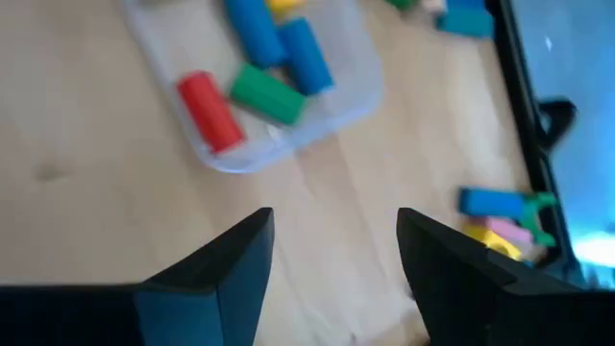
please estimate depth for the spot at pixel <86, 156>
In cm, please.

approx. 23.7 cm

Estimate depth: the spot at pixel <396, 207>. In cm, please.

approx. 33.6 cm

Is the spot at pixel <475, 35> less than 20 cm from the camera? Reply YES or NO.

NO

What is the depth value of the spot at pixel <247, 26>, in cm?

approx. 24.7 cm

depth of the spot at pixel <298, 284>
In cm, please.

approx. 29.8 cm

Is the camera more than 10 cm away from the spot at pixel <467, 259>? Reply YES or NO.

NO

